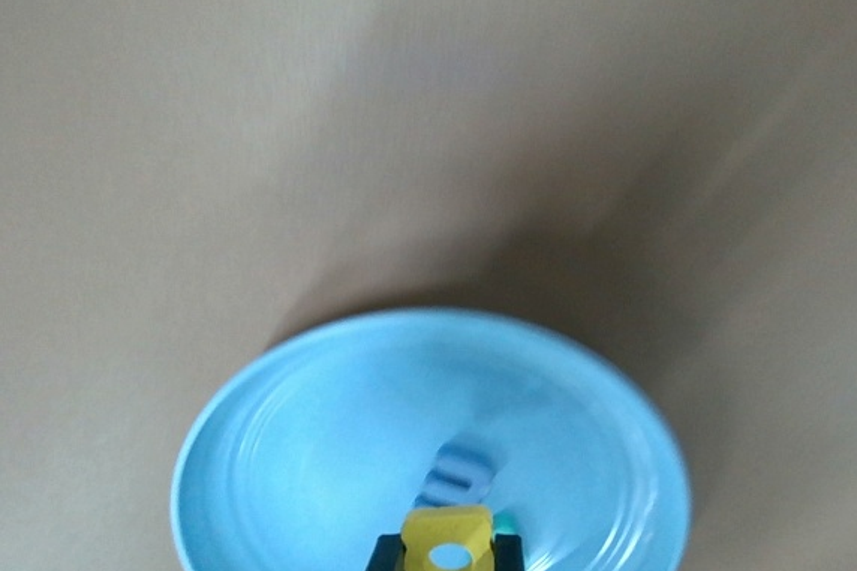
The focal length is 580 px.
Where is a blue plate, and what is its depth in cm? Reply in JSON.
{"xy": [354, 423], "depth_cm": 22.2}
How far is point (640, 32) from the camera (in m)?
0.170
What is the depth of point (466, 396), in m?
0.217
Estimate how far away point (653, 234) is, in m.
0.197
